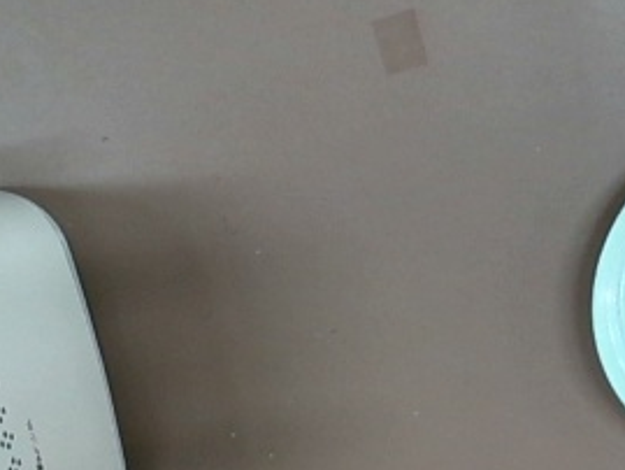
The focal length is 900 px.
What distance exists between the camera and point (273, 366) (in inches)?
21.54

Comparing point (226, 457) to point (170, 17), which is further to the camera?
point (226, 457)

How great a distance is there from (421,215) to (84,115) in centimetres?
20.3

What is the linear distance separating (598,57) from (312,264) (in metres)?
0.194

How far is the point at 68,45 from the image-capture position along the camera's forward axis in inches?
21.01

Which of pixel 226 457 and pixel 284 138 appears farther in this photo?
pixel 226 457

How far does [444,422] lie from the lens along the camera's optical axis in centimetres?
54.0

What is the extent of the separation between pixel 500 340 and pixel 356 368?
0.088 meters

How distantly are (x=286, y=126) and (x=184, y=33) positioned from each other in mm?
76

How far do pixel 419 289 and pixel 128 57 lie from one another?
0.211 m

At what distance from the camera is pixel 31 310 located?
1.528ft

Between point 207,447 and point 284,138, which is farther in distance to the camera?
point 207,447

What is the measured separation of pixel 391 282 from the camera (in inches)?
20.91

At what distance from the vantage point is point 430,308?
53.1cm

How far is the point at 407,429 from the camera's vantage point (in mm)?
543

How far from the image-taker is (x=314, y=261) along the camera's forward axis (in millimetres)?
534

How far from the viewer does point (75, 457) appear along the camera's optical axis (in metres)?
0.477

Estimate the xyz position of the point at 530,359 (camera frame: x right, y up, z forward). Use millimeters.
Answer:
(130, -74, 528)

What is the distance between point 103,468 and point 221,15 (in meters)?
0.265

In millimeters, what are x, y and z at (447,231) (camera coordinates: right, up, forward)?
(78, 1, 523)

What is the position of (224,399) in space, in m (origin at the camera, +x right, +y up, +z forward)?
(-0.055, -0.102, 0.554)
